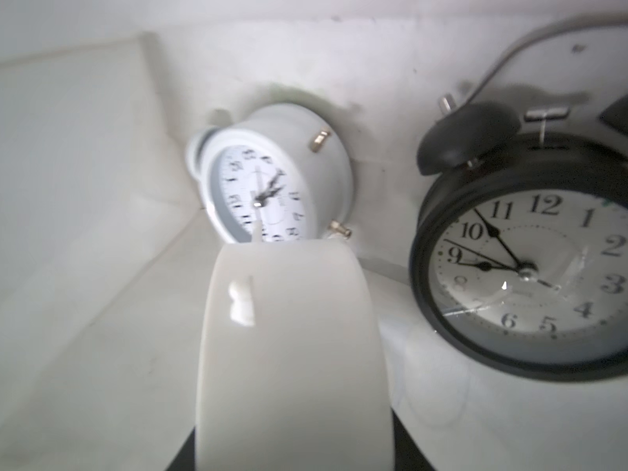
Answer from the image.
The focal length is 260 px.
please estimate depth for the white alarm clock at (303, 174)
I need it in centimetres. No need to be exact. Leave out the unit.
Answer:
12
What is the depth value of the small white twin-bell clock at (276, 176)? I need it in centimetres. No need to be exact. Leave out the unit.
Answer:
14
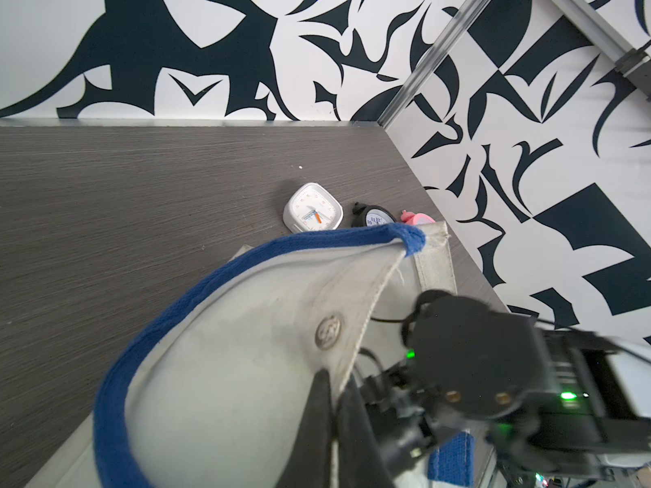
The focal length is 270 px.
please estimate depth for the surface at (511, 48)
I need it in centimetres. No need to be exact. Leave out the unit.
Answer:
61
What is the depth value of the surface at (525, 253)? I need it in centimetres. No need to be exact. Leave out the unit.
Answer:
70
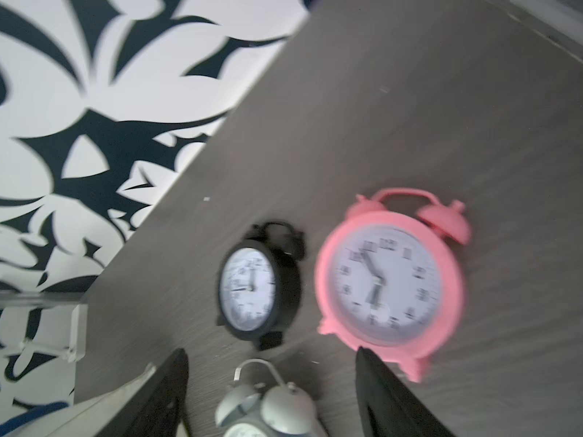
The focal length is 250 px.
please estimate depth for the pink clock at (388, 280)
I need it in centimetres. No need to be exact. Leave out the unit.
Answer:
19
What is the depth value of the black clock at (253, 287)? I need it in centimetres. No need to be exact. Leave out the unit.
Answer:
27
